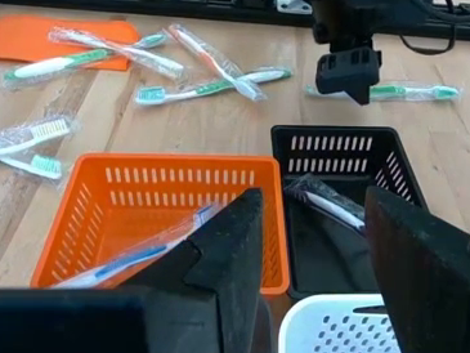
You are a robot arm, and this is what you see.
Does the white basket at x=329, y=334 lie left or right of the jaws?
Right.

How far off is the toothbrush at x=151, y=95 from the hand's fingertips? Measure in cm.
37.2 centimetres.

How far away from the fingertips is the black basket at x=352, y=156? Measure in cm.
27.8 centimetres.

vertical gripper-frame offset to the white basket at x=329, y=334? Measure in cm.
13.5 centimetres down.

By how much should the gripper move forward to bring its tips level with the white basket at x=329, y=334? Measure in cm.
8.5 centimetres.

